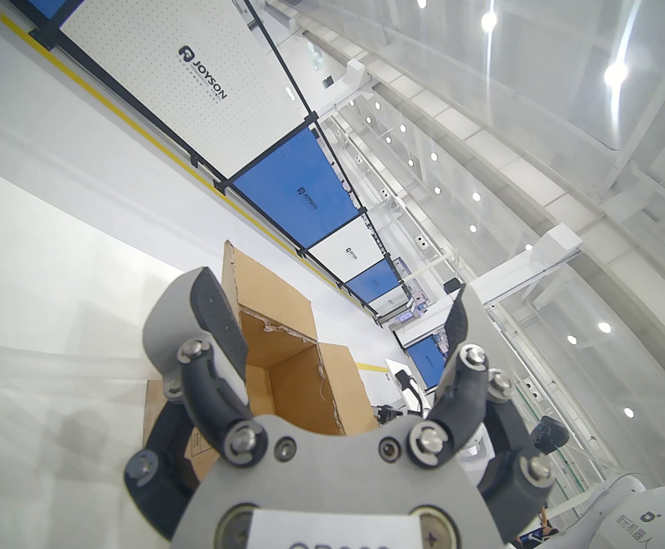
Report the depth value at the point at (395,94). (in feet) Roughly is fine. Spell it out.
Answer: twenty-nine feet
Compute the depth difference, the point at (595,408) minus the point at (142,281). (in feet) Roughly is fine. Spell it out.
Answer: twenty-one feet
How far is the point at (603,227) to the point at (140,415) (feet)? Roughly is fine. Spell it out.
Answer: twenty-eight feet
Is the point at (140,415) nearer than 0.49 feet to the camera or not? (Y/N)
Answer: N
So how far away from us is the point at (603,227) in this picture (feet)? Roughly is fine. Spell it out.
Answer: eighteen feet
How far is the point at (408,125) from me, looking through this camera (feet)? Roughly is fine. Spell it out.
Answer: twenty-nine feet
How far is the point at (595,408) to the point at (408,125) (feet)? Roughly is fine. Spell it out.
Answer: thirty-six feet
Distance of the point at (598,433) from the lens (feet)? Roughly is fine. Spell it out.
Answer: twenty-one feet
